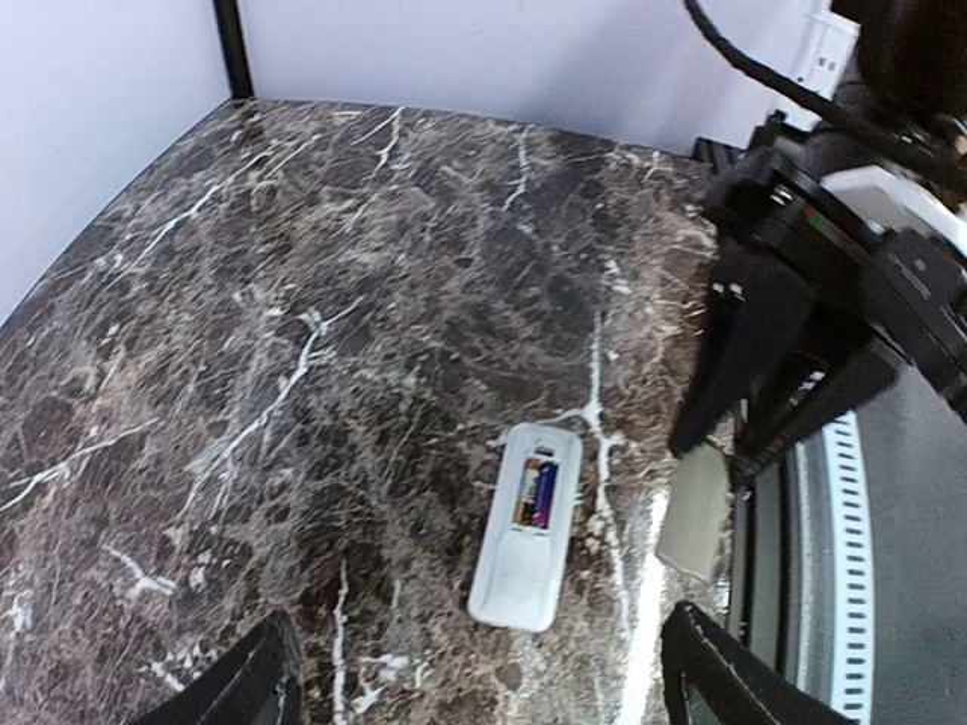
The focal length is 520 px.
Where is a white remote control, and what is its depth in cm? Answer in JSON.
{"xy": [515, 592], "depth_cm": 26.8}
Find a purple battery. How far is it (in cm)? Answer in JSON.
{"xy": [549, 472], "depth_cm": 31.4}
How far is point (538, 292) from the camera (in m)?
0.434
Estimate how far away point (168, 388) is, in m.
0.362
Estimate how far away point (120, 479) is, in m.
0.314
